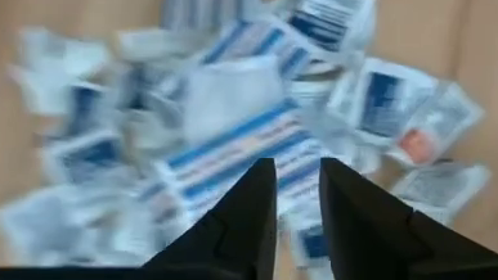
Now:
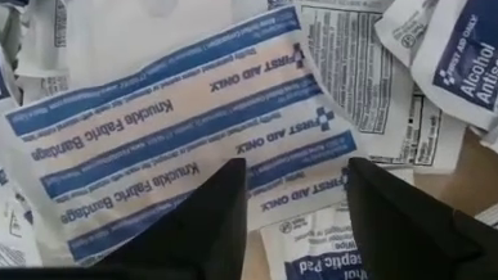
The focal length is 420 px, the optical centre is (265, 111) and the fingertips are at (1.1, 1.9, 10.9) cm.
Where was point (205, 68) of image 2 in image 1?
[254, 130]
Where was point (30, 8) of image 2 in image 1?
[148, 111]
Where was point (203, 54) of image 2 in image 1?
[254, 123]
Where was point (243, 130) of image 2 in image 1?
[277, 158]
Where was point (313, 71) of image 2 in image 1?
[306, 126]
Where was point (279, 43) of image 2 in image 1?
[289, 114]
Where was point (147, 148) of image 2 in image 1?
[230, 172]
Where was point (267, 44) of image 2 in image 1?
[283, 116]
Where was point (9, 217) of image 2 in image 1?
[135, 238]
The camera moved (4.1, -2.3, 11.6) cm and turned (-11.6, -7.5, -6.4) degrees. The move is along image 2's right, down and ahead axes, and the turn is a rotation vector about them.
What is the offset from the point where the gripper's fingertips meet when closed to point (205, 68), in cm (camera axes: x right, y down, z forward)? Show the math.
Same point in image 1: (254, 130)
Lens distortion: small
With the camera's turn undone = (254, 130) rotated by (11.6, 7.5, 6.4) degrees = (312, 46)
Parallax in x = 312 - 205 = 107 px
Pixels from centre = 312 - 265 = 47 px
Depth = (focal length × move right - pixels from centre × move ahead) / parallax = (420 × 4.1 - 47 × 11.6) / 107 = (1722 - 545.2) / 107 = 1176.8 / 107 = 11.0 cm
Right of the camera = (x - centre x) × depth / focal length = (205 - 265) × 11.0 / 420 = -1.6 cm
Down from the camera = (y - centre y) × depth / focal length = (68 - 111) × 11.0 / 420 = -1.1 cm
From the fingertips = (right, down, depth) - fingertips = (-1.6, -1.1, 11.0) - (1.1, 1.9, 10.9) = (-2.7, -3.0, 0.1) cm
Between the fingers? no
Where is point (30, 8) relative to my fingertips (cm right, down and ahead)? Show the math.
Same point in image 1: (148, 111)
Lens distortion: small
With the camera's turn undone = (148, 111) rotated by (11.6, 7.5, 6.4) degrees = (209, 16)
Parallax in x = 209 - 30 = 179 px
Pixels from centre = 209 - 265 = -56 px
Depth = (focal length × move right - pixels from centre × move ahead) / parallax = (420 × 4.1 - (-56) × 11.6) / 179 = (1722 - (-649.6)) / 179 = 2371.6 / 179 = 13.2 cm
Right of the camera = (x - centre x) × depth / focal length = (30 - 265) × 13.2 / 420 = -7.4 cm
Down from the camera = (y - centre y) × depth / focal length = (8 - 111) × 13.2 / 420 = -3.2 cm
From the fingertips = (right, down, depth) - fingertips = (-7.4, -3.2, 13.2) - (1.1, 1.9, 10.9) = (-8.5, -5.1, 2.3) cm
Between the fingers? no
